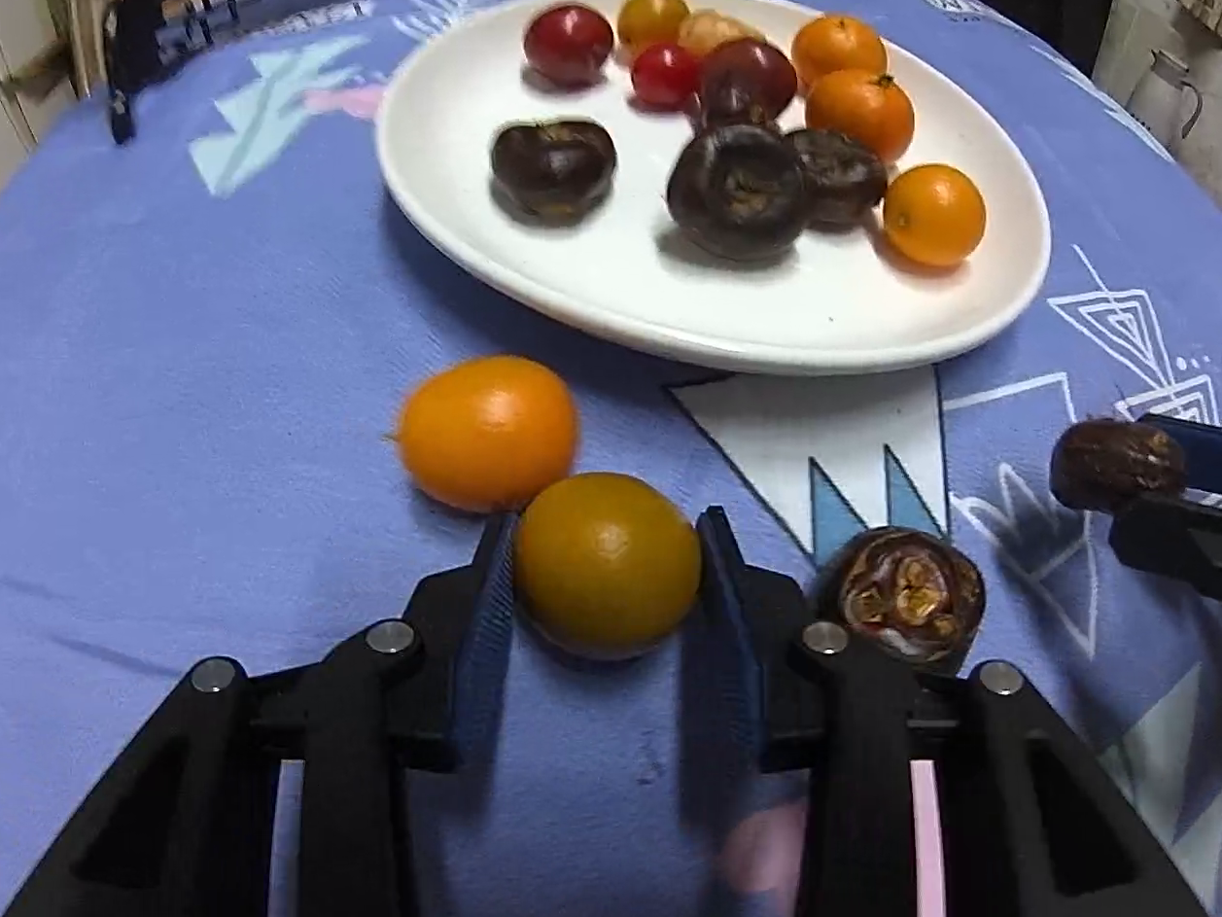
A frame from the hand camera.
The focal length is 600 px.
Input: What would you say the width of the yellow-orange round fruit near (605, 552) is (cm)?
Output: 3.3
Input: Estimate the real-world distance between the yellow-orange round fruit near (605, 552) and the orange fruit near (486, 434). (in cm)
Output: 3.7
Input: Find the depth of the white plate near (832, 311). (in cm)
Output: 16.9
